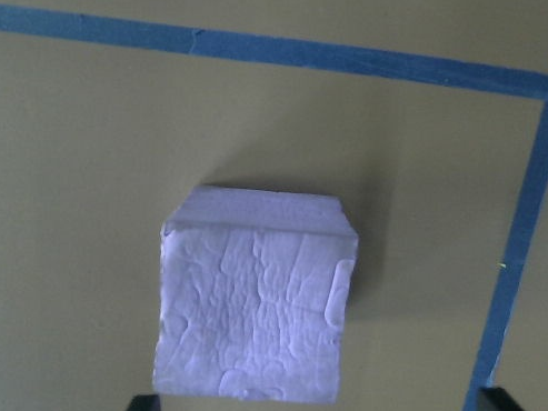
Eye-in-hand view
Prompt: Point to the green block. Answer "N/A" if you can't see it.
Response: N/A

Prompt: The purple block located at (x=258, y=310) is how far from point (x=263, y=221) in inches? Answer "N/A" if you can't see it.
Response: 1.1

